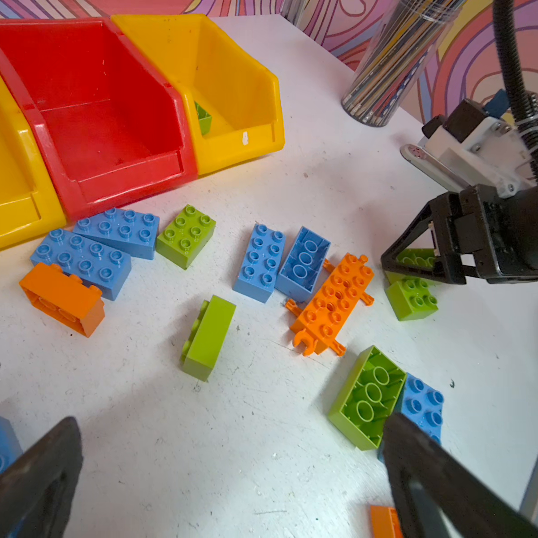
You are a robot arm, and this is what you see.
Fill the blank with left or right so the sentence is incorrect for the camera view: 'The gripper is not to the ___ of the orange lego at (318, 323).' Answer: left
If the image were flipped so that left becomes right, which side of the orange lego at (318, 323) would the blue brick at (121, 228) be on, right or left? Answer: right
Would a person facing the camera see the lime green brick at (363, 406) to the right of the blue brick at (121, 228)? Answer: no
